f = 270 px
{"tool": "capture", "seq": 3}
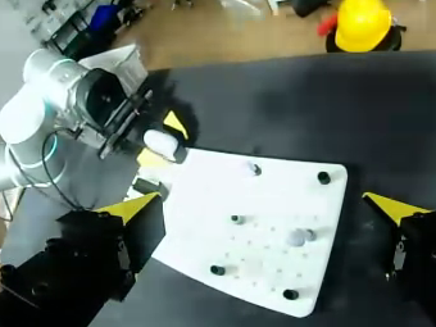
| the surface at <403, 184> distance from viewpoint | 8.7 in. |
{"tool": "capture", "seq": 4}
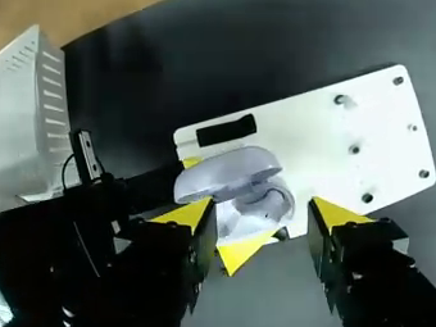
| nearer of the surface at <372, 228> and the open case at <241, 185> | The surface at <372, 228>. |
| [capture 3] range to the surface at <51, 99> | 15.3 in. |
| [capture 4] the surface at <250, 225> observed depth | 4.8 in. |
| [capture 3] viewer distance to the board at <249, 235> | 11.0 in. |
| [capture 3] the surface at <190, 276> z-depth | 11.5 in. |
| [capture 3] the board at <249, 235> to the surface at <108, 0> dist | 188.1 in. |
